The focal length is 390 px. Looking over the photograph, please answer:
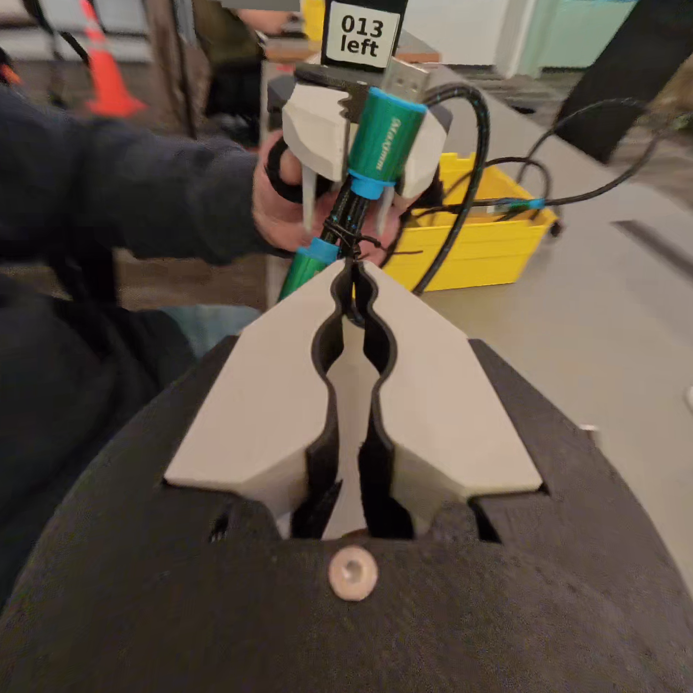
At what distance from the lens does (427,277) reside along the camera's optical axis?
21.2 cm

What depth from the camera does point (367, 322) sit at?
104 millimetres

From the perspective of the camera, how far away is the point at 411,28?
156.79 inches

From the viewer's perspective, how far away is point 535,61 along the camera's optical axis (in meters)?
4.20

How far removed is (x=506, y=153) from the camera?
33.82 inches

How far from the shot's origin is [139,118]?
9.319 ft

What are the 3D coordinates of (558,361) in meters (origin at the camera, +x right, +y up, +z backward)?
(0.229, -0.011, -0.426)

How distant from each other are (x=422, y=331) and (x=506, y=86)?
5.18m

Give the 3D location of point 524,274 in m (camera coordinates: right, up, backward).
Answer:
(0.247, 0.106, -0.532)

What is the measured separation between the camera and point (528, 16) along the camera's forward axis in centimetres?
385.6

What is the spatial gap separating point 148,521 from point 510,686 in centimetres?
5.0

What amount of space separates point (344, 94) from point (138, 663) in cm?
20.8

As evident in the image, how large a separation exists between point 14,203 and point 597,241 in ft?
2.38

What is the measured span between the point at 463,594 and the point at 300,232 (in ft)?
0.83

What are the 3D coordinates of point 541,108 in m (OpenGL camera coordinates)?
(1.864, 2.288, -3.464)

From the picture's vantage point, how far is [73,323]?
1.156ft

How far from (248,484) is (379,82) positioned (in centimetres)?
22.4

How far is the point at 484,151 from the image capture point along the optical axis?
0.19m
